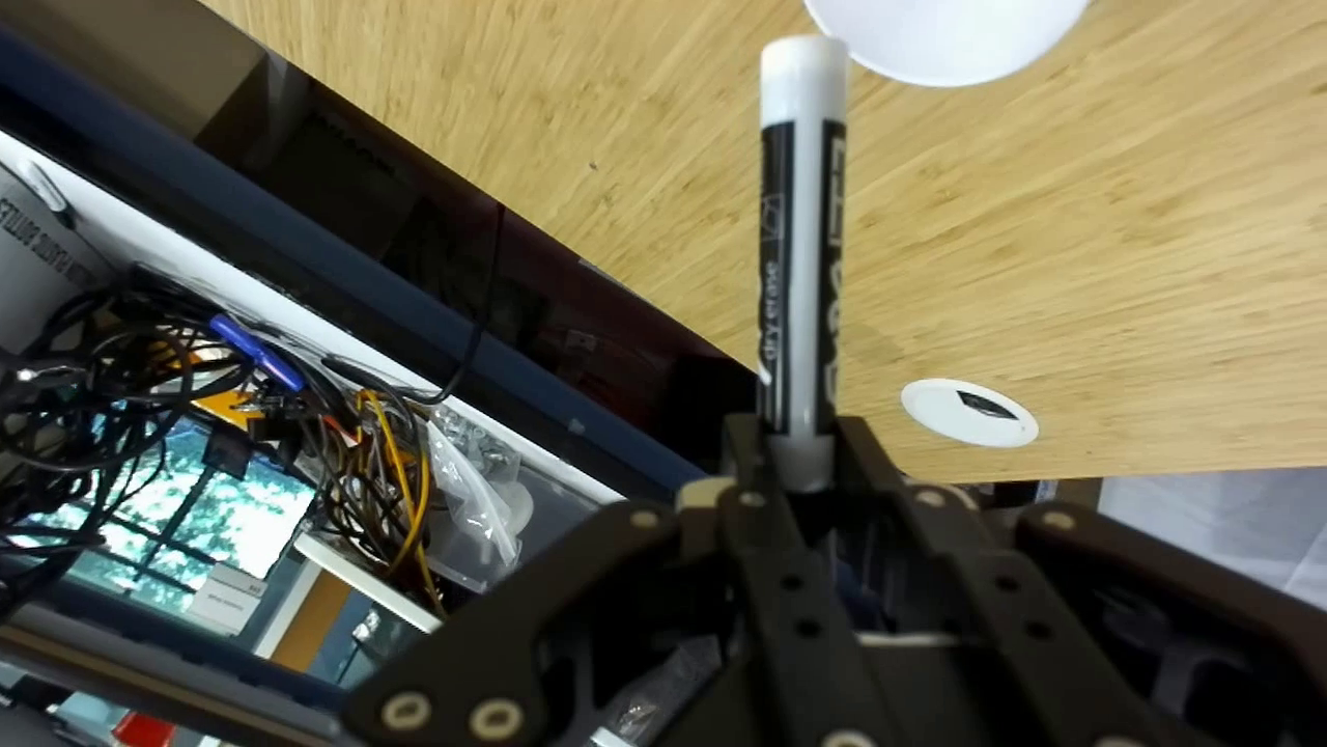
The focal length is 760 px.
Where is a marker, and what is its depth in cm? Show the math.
Pixel: (803, 60)
Edge pixels: (759, 262), (841, 264)
Apparent size = √((841 - 759)² + (264 - 262)²) = 82 px
Actual size ≈ 1.6 cm
Depth = focal length · actual size / apparent size = 760 · 1.6 / 82 = 14.8 cm
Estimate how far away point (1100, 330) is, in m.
0.417
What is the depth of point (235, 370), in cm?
78.4
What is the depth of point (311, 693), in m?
1.197
